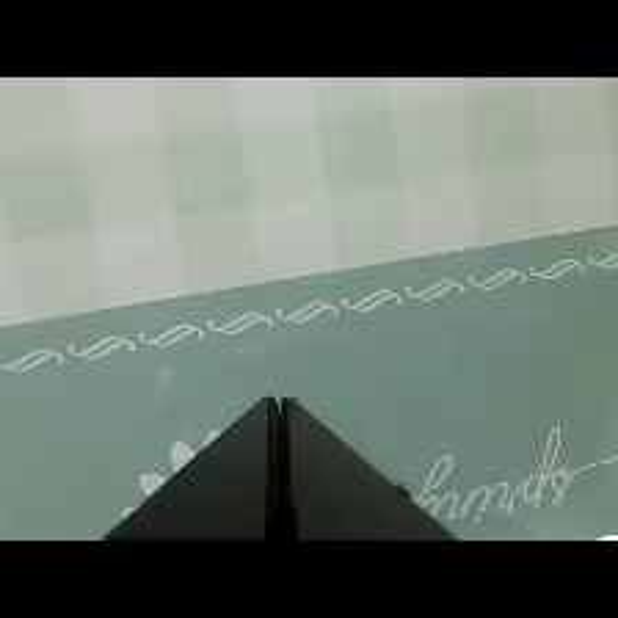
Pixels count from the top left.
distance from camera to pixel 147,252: 0.322 meters
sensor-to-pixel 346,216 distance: 0.337 meters
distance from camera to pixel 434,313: 0.349 meters
